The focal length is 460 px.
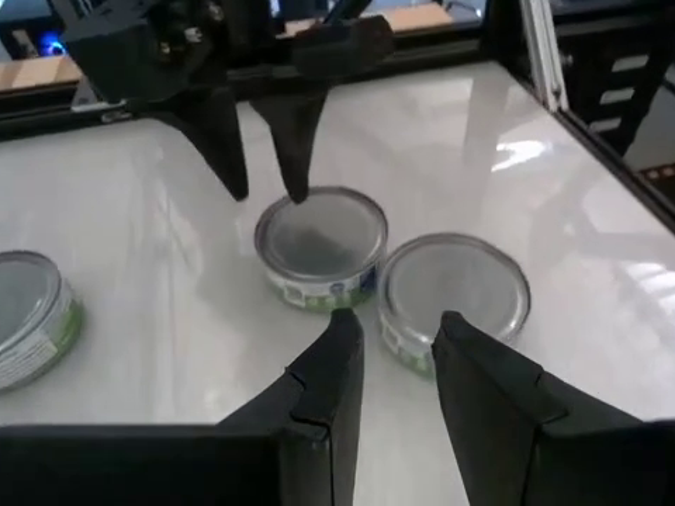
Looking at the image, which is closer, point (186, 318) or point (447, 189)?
point (186, 318)

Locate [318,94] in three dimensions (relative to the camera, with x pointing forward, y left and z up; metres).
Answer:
(0.233, 0.010, 0.081)

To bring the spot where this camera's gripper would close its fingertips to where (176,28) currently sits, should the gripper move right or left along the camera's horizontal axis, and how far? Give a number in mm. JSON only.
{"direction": "left", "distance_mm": 82}

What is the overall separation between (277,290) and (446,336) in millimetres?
209

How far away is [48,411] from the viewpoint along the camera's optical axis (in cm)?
26.3

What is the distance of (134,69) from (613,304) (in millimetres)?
298

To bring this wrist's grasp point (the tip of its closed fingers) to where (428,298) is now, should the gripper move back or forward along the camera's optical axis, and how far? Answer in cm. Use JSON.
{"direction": "forward", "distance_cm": 14.4}

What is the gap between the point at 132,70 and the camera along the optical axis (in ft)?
0.61

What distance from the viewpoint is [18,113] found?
0.47 m

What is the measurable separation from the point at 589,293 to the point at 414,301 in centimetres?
13.0

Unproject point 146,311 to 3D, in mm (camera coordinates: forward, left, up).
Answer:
(306, 127, -39)

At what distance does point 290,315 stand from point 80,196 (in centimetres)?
23.0

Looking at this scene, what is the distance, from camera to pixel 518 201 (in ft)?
1.17

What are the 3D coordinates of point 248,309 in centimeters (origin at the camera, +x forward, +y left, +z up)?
(30.2, 5.8, -3.8)

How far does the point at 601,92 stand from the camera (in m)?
0.56

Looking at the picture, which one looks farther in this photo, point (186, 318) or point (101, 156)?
point (101, 156)

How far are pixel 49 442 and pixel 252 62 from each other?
224 millimetres

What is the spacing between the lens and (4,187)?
41.0cm

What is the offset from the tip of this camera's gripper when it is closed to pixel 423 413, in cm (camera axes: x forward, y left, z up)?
(13.8, -3.3, -6.8)

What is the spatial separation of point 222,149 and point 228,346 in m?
0.12

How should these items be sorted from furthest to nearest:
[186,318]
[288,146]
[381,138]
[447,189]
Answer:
[381,138], [447,189], [186,318], [288,146]

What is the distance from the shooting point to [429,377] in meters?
0.26

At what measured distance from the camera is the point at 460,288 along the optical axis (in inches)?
10.09

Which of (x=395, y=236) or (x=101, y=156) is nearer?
(x=395, y=236)

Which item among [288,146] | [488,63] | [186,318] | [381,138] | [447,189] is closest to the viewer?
[288,146]

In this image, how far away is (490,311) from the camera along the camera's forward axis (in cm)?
24.6

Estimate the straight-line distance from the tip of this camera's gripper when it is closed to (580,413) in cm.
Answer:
5.3
